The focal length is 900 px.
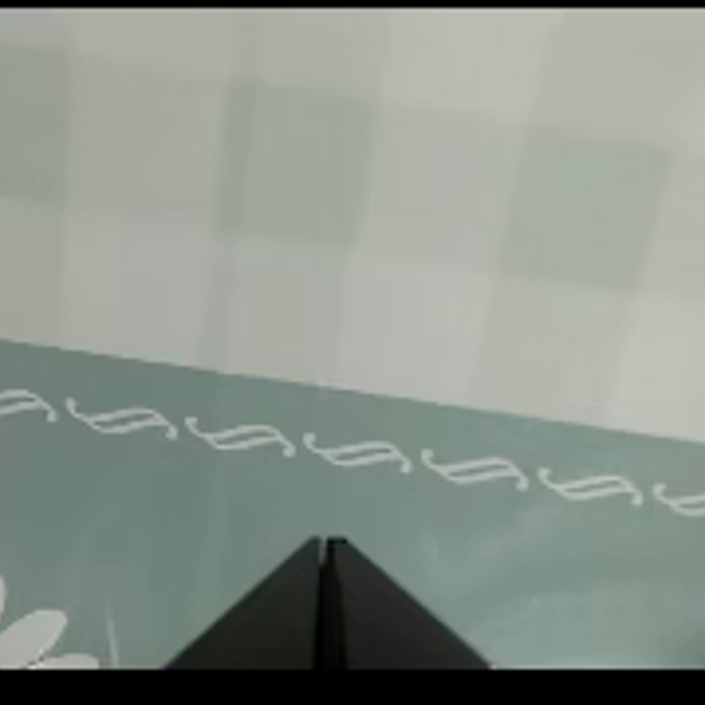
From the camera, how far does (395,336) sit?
0.27 metres

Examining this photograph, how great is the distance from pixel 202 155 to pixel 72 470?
0.11 m

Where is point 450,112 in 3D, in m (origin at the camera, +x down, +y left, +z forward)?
(-0.066, -0.027, 0.250)

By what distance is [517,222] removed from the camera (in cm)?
26.1

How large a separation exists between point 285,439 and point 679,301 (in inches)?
4.91

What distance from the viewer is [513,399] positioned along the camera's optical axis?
27.9 centimetres

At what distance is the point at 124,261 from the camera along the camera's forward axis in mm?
261

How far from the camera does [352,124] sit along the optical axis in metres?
0.25

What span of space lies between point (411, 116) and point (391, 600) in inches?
5.64

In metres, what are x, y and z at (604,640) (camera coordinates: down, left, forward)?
(0.097, -0.085, 0.305)

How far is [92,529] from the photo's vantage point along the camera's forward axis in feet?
0.95

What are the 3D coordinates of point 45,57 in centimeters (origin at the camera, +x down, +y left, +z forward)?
(-7.9, 8.2, 24.1)

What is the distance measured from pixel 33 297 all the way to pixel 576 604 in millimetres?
200

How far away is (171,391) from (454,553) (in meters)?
0.11

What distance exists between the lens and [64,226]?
0.26 m

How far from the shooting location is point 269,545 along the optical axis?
292 mm

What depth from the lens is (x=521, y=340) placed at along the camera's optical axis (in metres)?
0.27

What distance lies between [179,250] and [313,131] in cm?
5.1
